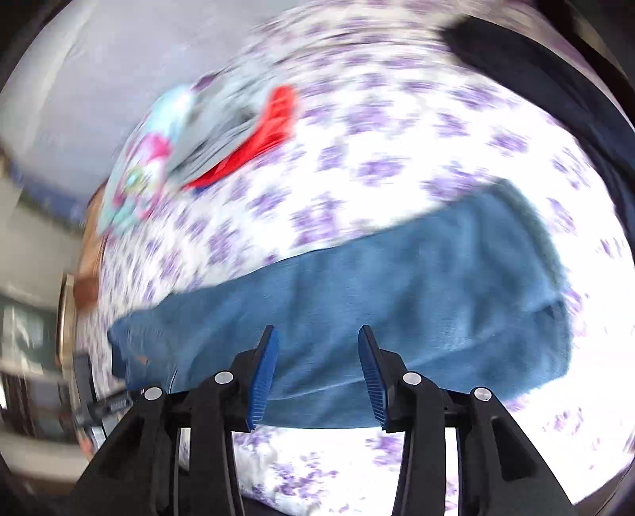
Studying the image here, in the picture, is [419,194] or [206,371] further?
[206,371]

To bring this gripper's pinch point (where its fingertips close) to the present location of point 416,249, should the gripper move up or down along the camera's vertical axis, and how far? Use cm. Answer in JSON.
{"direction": "up", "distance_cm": 5.3}

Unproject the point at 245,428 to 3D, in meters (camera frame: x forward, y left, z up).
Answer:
(0.062, 0.023, -0.049)

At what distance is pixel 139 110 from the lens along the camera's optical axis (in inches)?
21.21

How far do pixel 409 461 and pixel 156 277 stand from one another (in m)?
0.506

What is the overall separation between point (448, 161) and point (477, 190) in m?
0.046

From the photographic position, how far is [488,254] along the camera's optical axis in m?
0.160

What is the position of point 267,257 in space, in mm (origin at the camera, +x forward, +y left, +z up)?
(281, 60, 15)

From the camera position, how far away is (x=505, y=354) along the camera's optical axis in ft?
0.463

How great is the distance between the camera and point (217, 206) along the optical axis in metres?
0.368

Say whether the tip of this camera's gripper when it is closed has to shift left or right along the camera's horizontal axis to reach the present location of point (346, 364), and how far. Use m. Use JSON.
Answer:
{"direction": "right", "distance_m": 0.022}

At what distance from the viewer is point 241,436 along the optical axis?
0.743 ft

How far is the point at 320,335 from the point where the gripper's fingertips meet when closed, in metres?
0.081

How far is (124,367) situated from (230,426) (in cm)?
45.9

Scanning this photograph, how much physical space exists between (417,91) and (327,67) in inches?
8.19

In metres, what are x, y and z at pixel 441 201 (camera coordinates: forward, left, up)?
(0.206, -0.117, 0.066)

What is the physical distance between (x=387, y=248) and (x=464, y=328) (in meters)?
0.092

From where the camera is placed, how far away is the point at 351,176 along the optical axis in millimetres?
261

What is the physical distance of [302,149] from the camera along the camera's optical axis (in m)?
0.310

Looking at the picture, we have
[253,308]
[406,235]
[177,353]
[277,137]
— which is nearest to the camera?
[406,235]

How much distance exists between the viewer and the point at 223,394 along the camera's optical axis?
6.7cm

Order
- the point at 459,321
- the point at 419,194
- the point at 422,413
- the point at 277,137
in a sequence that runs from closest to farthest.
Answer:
1. the point at 422,413
2. the point at 459,321
3. the point at 419,194
4. the point at 277,137

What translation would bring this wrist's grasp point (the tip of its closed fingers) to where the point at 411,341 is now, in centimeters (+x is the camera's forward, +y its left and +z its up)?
(4.6, -7.1, -1.9)

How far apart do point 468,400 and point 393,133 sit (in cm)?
28.3

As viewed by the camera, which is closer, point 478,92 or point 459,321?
point 459,321

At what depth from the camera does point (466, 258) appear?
166mm

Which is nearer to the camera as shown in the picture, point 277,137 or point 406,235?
point 406,235
